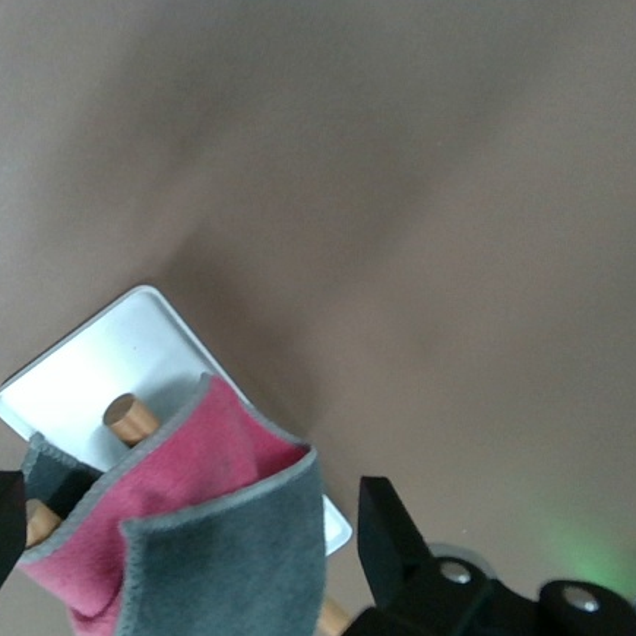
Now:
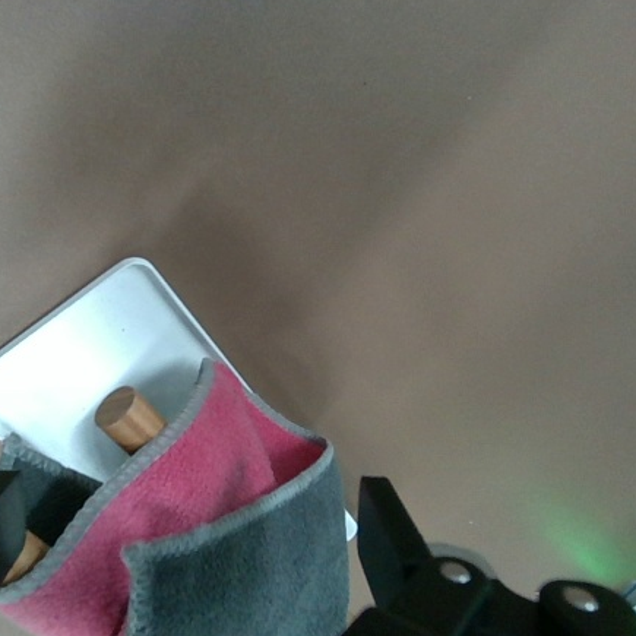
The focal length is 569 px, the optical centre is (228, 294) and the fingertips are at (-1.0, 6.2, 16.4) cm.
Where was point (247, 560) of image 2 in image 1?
[226, 539]
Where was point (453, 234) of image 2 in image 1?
[442, 261]
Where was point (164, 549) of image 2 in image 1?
[154, 524]
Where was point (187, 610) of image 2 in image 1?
[173, 574]
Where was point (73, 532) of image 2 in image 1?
[82, 509]
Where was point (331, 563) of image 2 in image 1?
[306, 550]
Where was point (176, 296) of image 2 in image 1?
[180, 319]
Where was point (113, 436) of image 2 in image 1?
[117, 433]
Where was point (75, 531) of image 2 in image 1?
[83, 507]
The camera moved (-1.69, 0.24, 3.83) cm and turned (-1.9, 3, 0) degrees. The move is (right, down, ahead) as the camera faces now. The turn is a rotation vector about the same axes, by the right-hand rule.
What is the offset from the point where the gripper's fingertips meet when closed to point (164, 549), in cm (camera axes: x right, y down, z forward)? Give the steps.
In image 1: (154, 524)
Lens distortion: small
With the camera's turn undone = (154, 524) rotated by (1.9, -3, 0) degrees = (125, 504)
Parallax in y = 504 - 549 = -45 px
Pixels from centre = 504 - 294 = 210 px
Depth = (focal length · move down - pixels from centre · move ahead) / parallax = (569 · 0.24 - 210 · 3.83) / (-45) = (136.56 - 804.3) / (-45) = -667.74 / (-45) = 14.8 cm
Right of the camera = (x - centre x) · depth / focal length = (164 - 228) · 14.8 / 569 = -1.7 cm
Down from the camera = (y - centre y) · depth / focal length = (549 - 294) · 14.8 / 569 = 6.6 cm
From the fingertips = (right, down, depth) - fingertips = (-1.7, 6.6, 14.8) - (-1.0, 6.2, 16.4) = (-0.7, 0.4, -1.6) cm
Between the fingers? yes
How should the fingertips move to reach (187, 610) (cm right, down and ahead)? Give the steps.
In image 1: (173, 574)
Lens distortion: small
With the camera's turn undone = (173, 574) rotated by (1.9, -3, 0) degrees = (144, 553)
Parallax in y = 553 - 610 = -57 px
Pixels from centre = 553 - 294 = 259 px
Depth = (focal length · move down - pixels from centre · move ahead) / parallax = (569 · 0.24 - 259 · 3.83) / (-57) = (136.56 - 991.97) / (-57) = -855.41 / (-57) = 15.0 cm
Right of the camera = (x - centre x) · depth / focal length = (187 - 228) · 15.0 / 569 = -1.1 cm
Down from the camera = (y - centre y) · depth / focal length = (610 - 294) · 15.0 / 569 = 8.3 cm
From the fingertips = (right, down, depth) - fingertips = (-1.1, 8.3, 15.0) - (-1.0, 6.2, 16.4) = (-0.1, 2.1, -1.4) cm
Between the fingers? no
